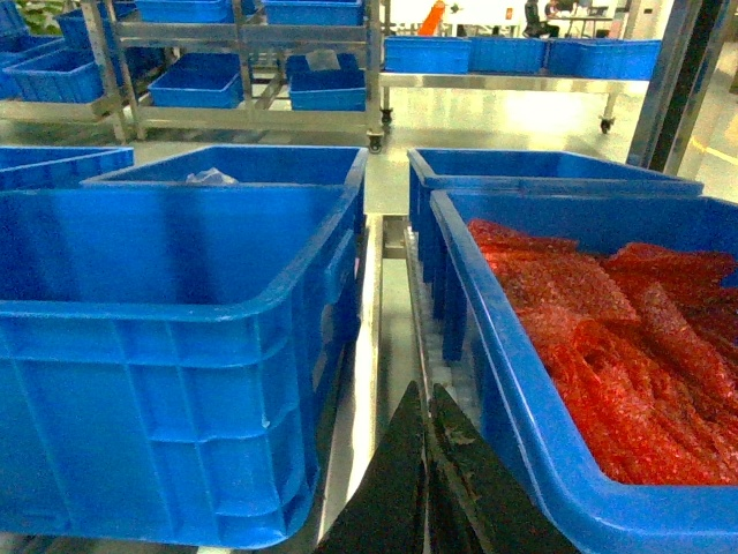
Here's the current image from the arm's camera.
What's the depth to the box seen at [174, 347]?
224 millimeters
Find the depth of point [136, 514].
284 millimeters
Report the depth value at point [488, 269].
324 millimeters
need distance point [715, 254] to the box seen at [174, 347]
568 millimeters
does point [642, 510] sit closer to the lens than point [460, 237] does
yes
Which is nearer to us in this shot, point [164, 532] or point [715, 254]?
point [164, 532]
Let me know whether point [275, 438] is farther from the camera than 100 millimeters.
yes
